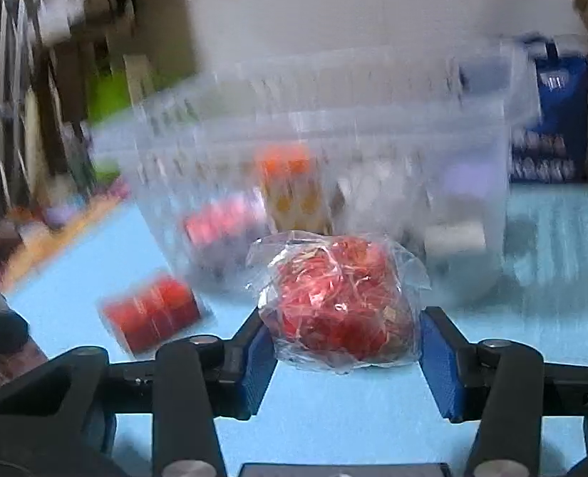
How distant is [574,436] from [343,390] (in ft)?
0.396

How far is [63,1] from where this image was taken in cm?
144.7

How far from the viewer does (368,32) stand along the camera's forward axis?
3.491ft

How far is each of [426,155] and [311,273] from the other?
0.138m

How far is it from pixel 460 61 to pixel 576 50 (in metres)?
0.680

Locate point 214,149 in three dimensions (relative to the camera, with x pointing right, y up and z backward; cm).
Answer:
(-4.3, 4.8, -28.3)

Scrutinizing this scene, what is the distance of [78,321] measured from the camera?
0.383m

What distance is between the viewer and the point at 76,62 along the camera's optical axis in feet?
4.810

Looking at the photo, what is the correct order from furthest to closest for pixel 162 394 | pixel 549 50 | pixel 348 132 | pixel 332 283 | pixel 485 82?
pixel 549 50
pixel 485 82
pixel 348 132
pixel 332 283
pixel 162 394

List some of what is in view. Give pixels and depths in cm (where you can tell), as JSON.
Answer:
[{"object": "clear plastic basket", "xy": [313, 159]}, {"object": "red box", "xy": [152, 308], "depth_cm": 33.7}]

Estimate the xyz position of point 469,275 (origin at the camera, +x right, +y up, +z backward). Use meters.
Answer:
(0.101, -0.022, -0.295)

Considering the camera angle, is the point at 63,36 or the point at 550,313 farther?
the point at 63,36

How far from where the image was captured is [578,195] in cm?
38.6

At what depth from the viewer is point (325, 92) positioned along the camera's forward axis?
437 millimetres

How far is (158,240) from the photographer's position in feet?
1.236

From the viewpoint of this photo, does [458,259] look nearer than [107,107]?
Yes

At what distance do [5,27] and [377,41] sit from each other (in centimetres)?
132.6

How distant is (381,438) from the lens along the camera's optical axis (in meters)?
0.234
